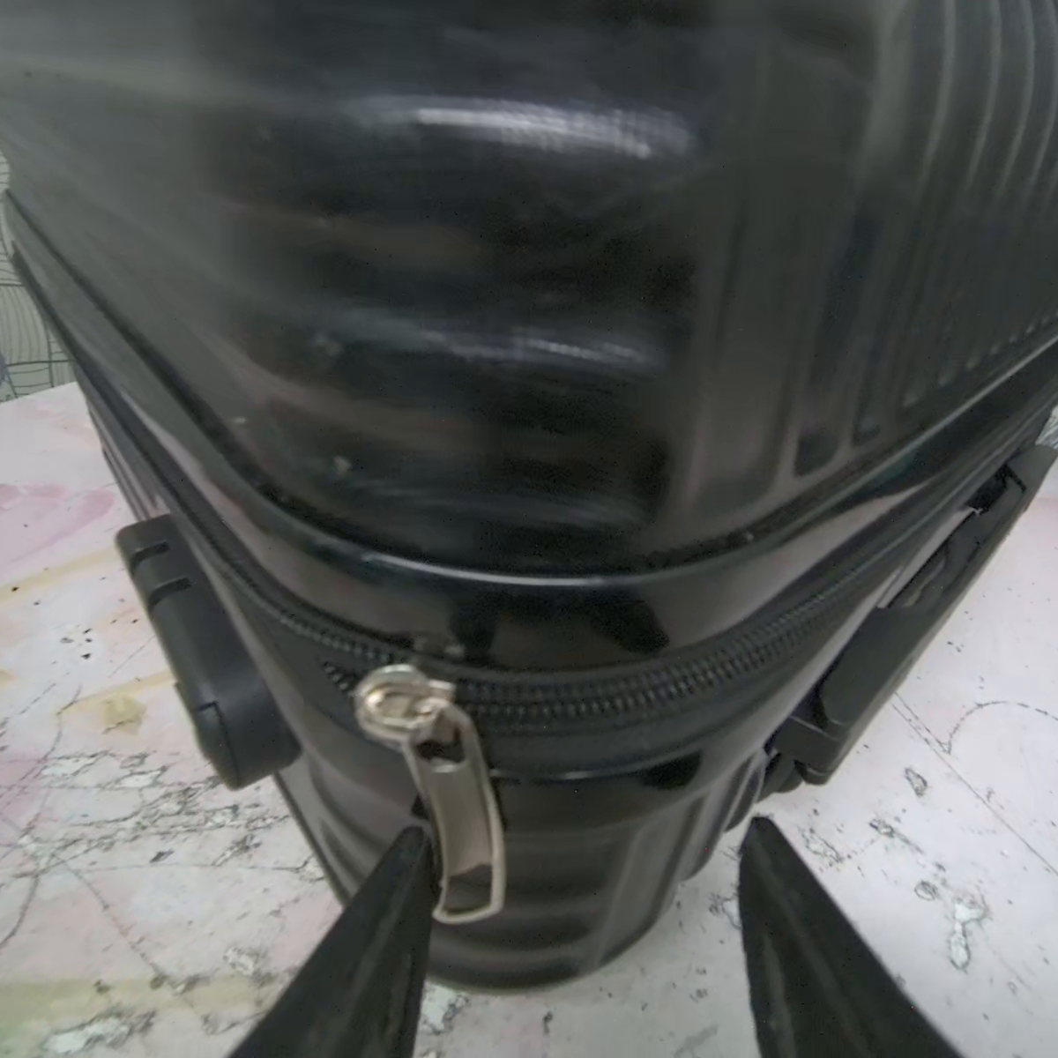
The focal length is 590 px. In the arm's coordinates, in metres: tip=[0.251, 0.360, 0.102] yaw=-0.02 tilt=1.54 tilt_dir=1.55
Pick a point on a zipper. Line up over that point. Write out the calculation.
Zipper: pixel (471, 839)
Where the gripper would land: (580, 856)
Error right in the image ≈ -0.017 m
Error up in the image ≈ -0.003 m
Image right, in the arm's axes = (cos(yaw), sin(yaw)) = (cos(-0.02), sin(-0.02)) = (1.000, -0.020)
Image up, in the arm's axes = (-sin(yaw), cos(yaw)) = (0.020, 1.000)
Move = error right · image right + error up · image up = -0.017 · (1.000, -0.020) + (-0.003) · (0.020, 1.000) = (-0.017, -0.003) m
Goal = tip + move = (0.251, 0.360) + (-0.017, -0.003) = (0.234, 0.357) m
Length of the move = √((-0.017)² + (-0.003)²) = 0.017 m
Lined up before moving (within 0.02 m)? 0.017 < 0.02, so yes
